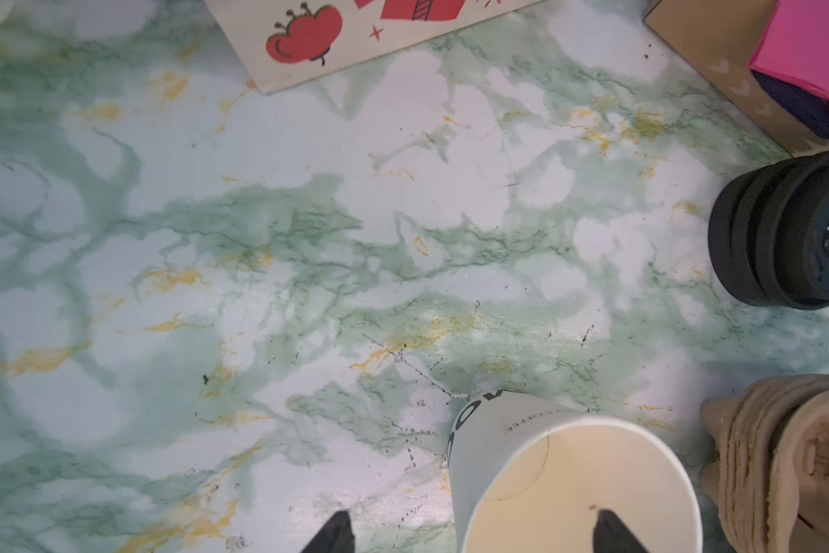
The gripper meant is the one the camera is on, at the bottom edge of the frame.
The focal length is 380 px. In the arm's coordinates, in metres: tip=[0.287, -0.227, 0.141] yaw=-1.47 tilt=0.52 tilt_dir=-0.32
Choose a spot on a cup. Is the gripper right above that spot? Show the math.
Cup: pixel (543, 463)
Where the gripper would land: (415, 407)
Error right in the picture ≈ 0.077 m
Error up in the picture ≈ -0.034 m
Picture right, in the arm's axes = (cos(yaw), sin(yaw)) = (cos(-1.47), sin(-1.47)) = (0.101, -0.995)
Picture up, in the arm's axes = (-sin(yaw), cos(yaw)) = (0.995, 0.101)
Move = error right × picture right + error up × picture up = 0.077 × (0.101, -0.995) + (-0.034) × (0.995, 0.101) = (-0.026, -0.080) m
Goal = tip + move = (0.287, -0.227) + (-0.026, -0.080) = (0.261, -0.307) m
Length of the move = √((-0.026)² + (-0.080)²) = 0.084 m
Lined up (within 0.02 m)? 0.084 ≥ 0.02, so no
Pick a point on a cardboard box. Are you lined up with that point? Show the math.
Cardboard box: pixel (712, 31)
Where the gripper would land: (415, 407)
Error right in the picture ≈ 0.176 m
Error up in the picture ≈ 0.209 m
Picture right, in the arm's axes = (cos(yaw), sin(yaw)) = (cos(-1.47), sin(-1.47)) = (0.101, -0.995)
Picture up, in the arm's axes = (-sin(yaw), cos(yaw)) = (0.995, 0.101)
Move = error right × picture right + error up × picture up = 0.176 × (0.101, -0.995) + 0.209 × (0.995, 0.101) = (0.226, -0.154) m
Goal = tip + move = (0.287, -0.227) + (0.226, -0.154) = (0.513, -0.381) m
Length of the move = √(0.226² + (-0.154)²) = 0.273 m
Lined up (within 0.02 m)? 0.273 ≥ 0.02, so no
